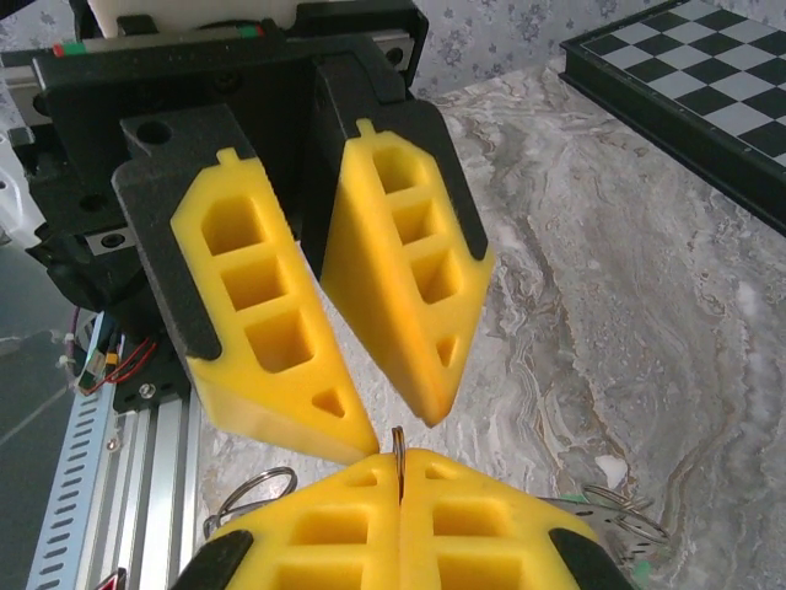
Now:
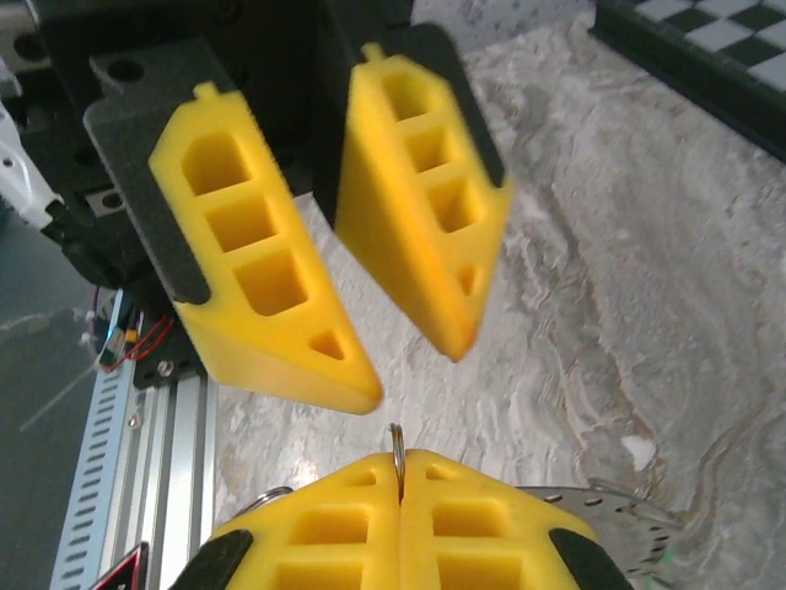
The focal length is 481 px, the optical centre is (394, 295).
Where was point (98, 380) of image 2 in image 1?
[76, 403]
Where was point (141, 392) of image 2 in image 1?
[121, 415]
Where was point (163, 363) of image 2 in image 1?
[145, 386]
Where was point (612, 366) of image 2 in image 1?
[585, 389]
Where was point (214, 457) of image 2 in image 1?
[195, 480]
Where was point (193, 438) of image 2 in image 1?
[174, 460]
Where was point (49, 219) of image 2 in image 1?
[37, 241]
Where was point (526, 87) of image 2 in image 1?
[502, 125]
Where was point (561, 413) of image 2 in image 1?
[539, 434]
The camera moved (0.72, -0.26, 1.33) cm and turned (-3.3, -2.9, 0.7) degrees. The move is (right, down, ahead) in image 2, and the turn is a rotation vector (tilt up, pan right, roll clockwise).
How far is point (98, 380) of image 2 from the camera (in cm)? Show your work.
Same point in image 1: (76, 403)
Lens distortion: small
Corrected for the turn = (76, 403) rotated by (3.3, 2.9, -0.7) degrees = (114, 375)
Disparity in x = 114 - 98 = 16 px
Pixels from centre = 114 - 394 = -280 px
Depth = (focal length × move right - pixels from centre × move ahead) / disparity = (481 × 0.72 - (-280) × 1.33) / 16 = (346.32 - (-372.4)) / 16 = 718.72 / 16 = 44.9 cm
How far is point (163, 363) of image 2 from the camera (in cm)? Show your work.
Same point in image 1: (145, 386)
Lens distortion: small
Corrected for the turn = (145, 386) rotated by (3.3, 2.9, -0.7) degrees = (178, 359)
Disparity in x = 178 - 163 = 15 px
Pixels from centre = 178 - 394 = -216 px
Depth = (focal length × move right - pixels from centre × move ahead) / disparity = (481 × 0.72 - (-216) × 1.33) / 15 = (346.32 - (-287.28)) / 15 = 633.6 / 15 = 42.2 cm
